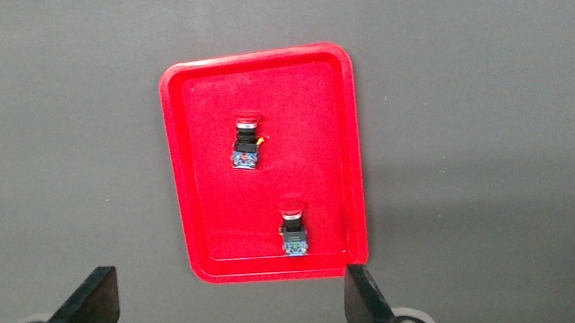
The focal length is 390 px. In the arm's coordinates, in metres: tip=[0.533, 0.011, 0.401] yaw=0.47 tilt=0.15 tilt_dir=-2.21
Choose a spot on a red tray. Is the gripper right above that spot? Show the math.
Red tray: pixel (300, 87)
Where the gripper would land: (288, 143)
Error right in the picture ≈ 0.016 m
Error up in the picture ≈ 0.080 m
Picture right, in the arm's axes = (cos(yaw), sin(yaw)) = (cos(0.47), sin(0.47)) = (0.892, 0.453)
Picture up, in the arm's axes = (-sin(yaw), cos(yaw)) = (-0.453, 0.892)
Move = error right × picture right + error up × picture up = 0.016 × (0.892, 0.453) + 0.080 × (-0.453, 0.892) = (-0.022, 0.079) m
Goal = tip + move = (0.533, 0.011) + (-0.022, 0.079) = (0.511, 0.090) m
Length of the move = √((-0.022)² + 0.079²) = 0.082 m
Lined up (within 0.02 m)? 0.082 ≥ 0.02, so no
